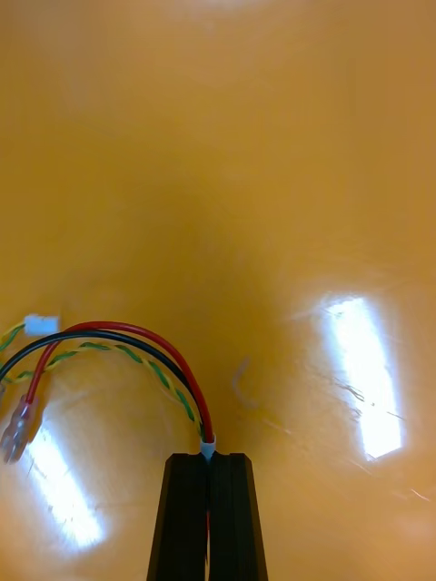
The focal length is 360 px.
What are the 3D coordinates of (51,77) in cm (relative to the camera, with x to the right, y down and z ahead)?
(-4.5, -6.0, 10.0)

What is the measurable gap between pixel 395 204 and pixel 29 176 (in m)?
0.109

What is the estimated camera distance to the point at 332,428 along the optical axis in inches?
4.81

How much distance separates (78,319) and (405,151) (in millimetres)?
111

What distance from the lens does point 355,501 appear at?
129 mm

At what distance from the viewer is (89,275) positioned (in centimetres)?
11.1

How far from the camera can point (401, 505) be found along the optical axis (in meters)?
0.129

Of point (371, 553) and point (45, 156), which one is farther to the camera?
point (371, 553)

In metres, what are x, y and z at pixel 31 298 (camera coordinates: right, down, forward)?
(-0.057, 0.003, 0.113)

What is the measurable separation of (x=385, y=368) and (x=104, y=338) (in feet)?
0.303

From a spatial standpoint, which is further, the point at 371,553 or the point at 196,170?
the point at 371,553

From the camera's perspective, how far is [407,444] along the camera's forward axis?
124 mm

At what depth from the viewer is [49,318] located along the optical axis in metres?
0.115

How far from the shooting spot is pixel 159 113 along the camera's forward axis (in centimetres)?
10.2

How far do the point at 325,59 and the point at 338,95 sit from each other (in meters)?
0.010

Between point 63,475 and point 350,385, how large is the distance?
0.345 ft

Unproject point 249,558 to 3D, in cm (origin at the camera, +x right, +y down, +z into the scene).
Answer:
(0.8, 5.7, 7.5)

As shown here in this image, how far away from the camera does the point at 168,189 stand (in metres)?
0.106

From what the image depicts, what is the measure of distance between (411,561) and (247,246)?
0.136m

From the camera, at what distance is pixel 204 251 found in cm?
11.0

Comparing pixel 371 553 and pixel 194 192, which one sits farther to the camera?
pixel 371 553
